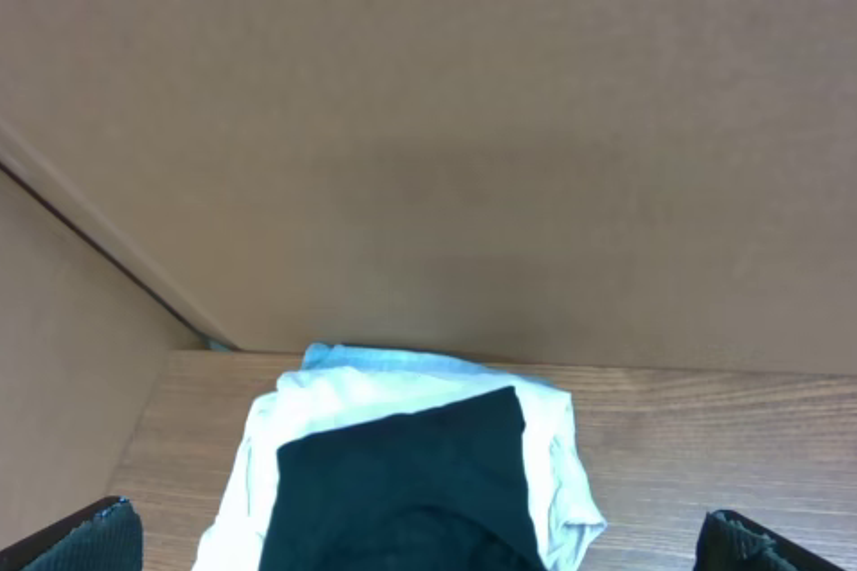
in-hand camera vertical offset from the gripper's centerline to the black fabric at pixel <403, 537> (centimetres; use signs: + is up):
-22
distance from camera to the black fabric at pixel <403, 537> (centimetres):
38
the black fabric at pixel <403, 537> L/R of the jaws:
left
